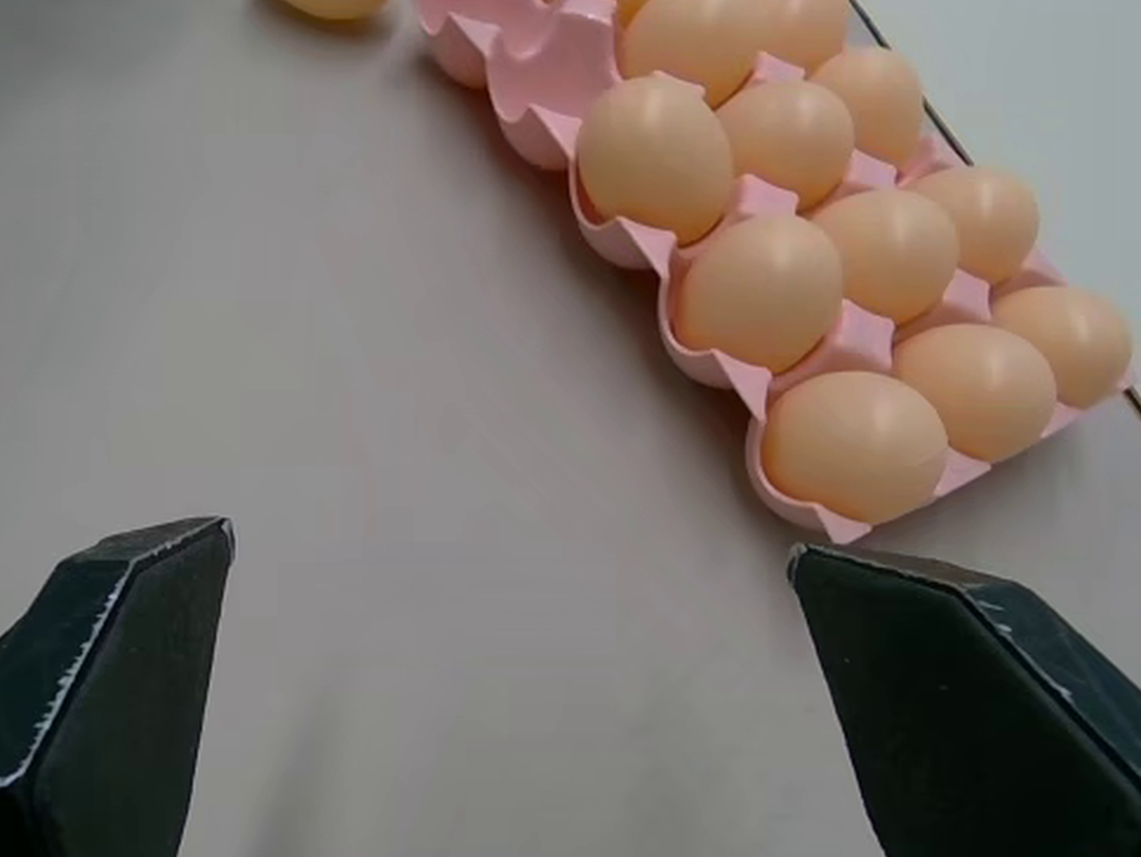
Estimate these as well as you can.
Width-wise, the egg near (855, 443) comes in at 0.043 metres.
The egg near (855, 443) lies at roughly 0.221 metres from the camera.
